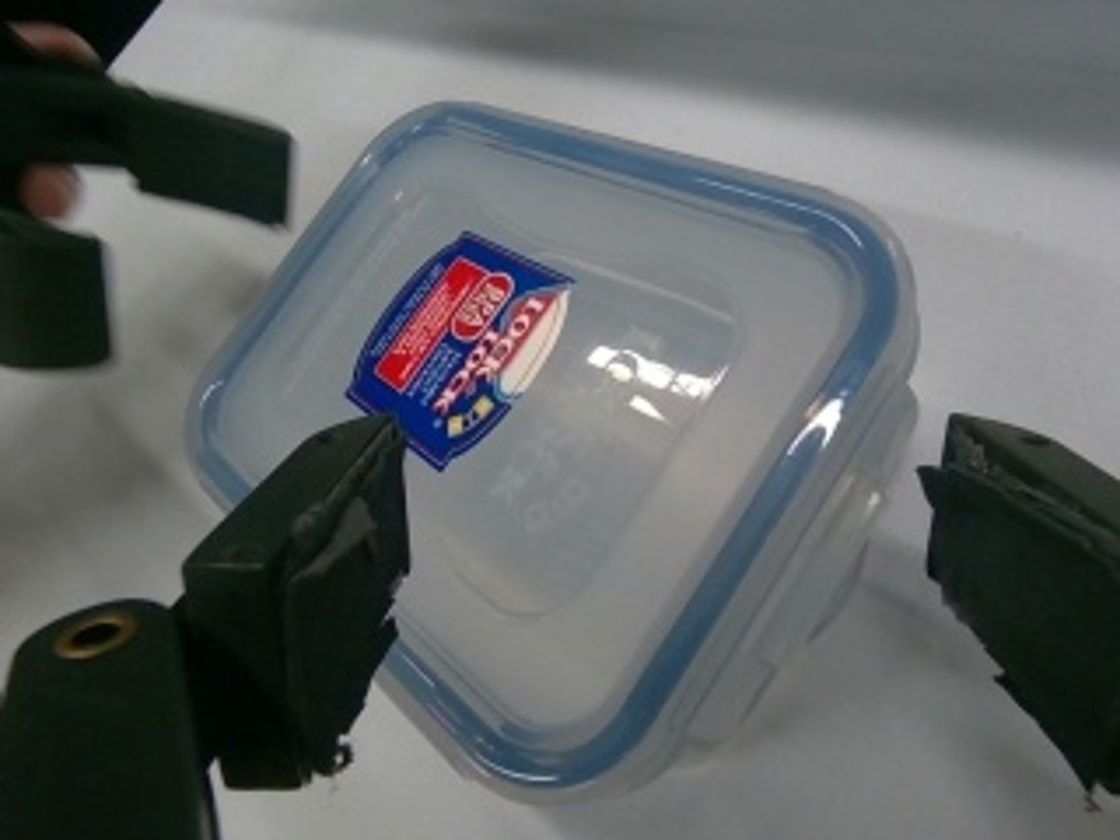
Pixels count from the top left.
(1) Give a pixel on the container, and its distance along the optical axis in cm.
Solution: 565,435, 11.0 cm
